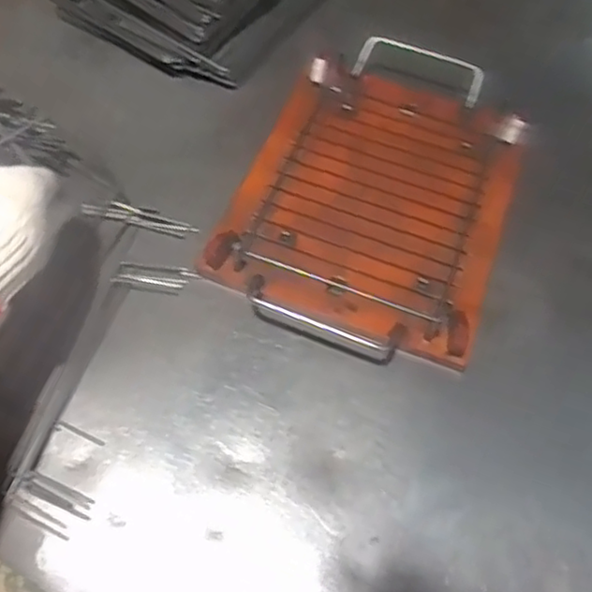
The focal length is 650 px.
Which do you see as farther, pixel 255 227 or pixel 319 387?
pixel 255 227

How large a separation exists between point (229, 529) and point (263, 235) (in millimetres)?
254

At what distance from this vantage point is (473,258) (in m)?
0.594

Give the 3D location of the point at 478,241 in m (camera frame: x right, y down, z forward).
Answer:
(0.169, -0.051, 0.606)

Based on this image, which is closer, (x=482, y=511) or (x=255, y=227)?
(x=482, y=511)

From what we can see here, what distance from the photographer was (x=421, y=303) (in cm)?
56.3

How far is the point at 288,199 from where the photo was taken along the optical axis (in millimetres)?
617

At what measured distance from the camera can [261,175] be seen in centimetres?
62.8

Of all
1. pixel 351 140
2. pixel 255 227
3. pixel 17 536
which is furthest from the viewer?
pixel 351 140

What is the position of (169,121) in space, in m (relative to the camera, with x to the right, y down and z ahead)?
(-0.130, -0.179, 0.666)

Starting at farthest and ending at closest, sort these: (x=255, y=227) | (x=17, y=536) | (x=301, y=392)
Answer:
(x=255, y=227) > (x=301, y=392) > (x=17, y=536)

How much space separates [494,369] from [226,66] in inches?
16.85

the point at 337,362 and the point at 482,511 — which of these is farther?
the point at 337,362

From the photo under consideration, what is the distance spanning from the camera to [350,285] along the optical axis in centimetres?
57.1

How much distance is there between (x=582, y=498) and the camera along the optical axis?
50.1cm

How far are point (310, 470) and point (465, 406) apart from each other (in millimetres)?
138

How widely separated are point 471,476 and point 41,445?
330 millimetres

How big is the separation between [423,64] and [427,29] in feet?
0.547

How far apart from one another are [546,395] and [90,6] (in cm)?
64.7

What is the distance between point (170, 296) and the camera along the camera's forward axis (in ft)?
1.838

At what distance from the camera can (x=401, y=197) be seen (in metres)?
0.634

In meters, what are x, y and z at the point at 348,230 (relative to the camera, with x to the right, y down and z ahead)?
(0.049, -0.061, 0.608)

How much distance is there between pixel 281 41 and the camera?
0.761m
